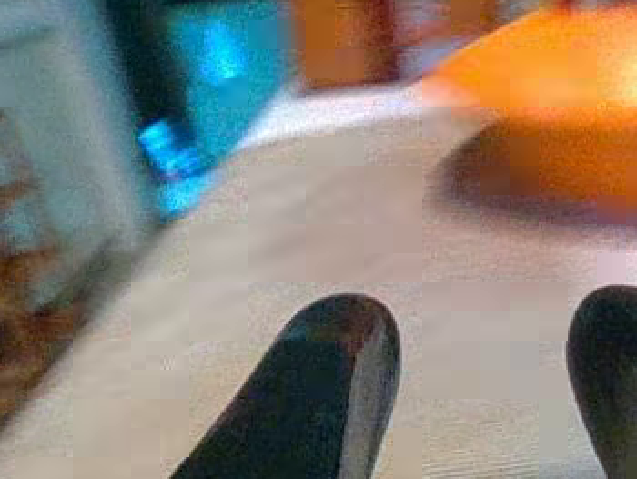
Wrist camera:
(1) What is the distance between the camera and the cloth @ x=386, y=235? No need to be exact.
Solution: It's roughly 287 millimetres from the lens.
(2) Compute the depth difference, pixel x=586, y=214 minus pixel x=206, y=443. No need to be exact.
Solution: About 202 millimetres further away.
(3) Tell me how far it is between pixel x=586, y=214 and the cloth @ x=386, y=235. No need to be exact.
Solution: Best guess: 78 millimetres.
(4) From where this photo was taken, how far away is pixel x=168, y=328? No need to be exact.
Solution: Pixel x=168, y=328 sits about 246 millimetres away.
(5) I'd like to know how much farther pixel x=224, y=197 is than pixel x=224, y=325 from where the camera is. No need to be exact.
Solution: Looks like 123 millimetres.
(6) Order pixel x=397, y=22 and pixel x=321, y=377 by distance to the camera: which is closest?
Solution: That's pixel x=321, y=377.
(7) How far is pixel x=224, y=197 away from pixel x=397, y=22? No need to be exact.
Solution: About 256 millimetres.
